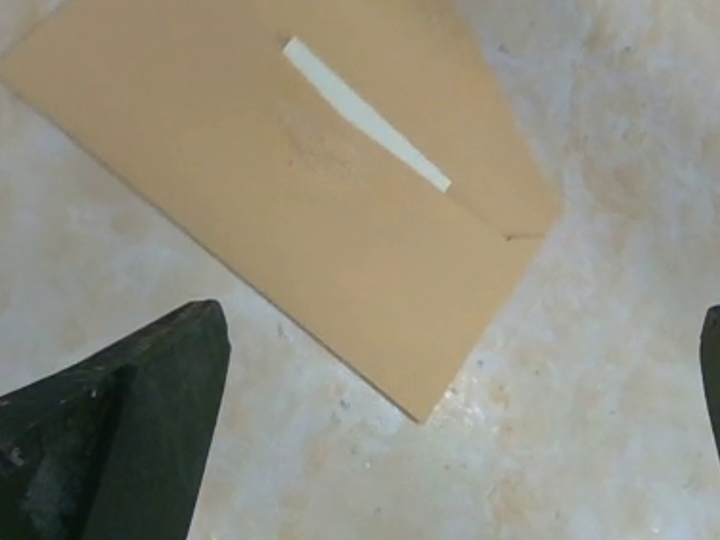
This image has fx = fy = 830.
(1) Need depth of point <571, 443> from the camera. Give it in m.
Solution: around 0.385 m
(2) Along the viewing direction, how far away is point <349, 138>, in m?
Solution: around 0.367 m
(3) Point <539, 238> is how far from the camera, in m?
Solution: around 0.397 m
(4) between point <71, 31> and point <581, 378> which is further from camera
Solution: point <581, 378>
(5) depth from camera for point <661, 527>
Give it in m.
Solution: around 0.396 m
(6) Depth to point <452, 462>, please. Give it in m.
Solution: around 0.362 m
